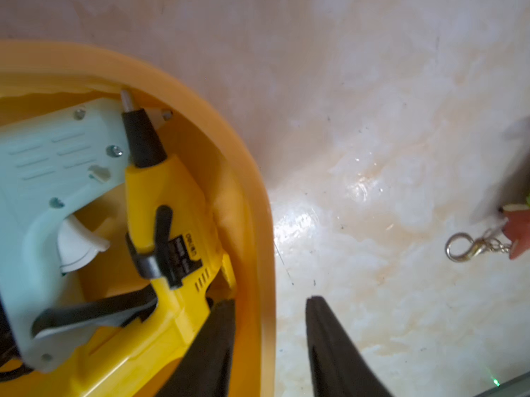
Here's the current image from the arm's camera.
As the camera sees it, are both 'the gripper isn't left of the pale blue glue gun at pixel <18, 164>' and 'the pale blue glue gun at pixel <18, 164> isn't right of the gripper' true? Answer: Yes.
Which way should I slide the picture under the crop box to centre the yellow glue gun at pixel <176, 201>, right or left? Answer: Right.
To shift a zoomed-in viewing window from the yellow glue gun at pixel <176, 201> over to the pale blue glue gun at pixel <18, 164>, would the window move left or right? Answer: Left.
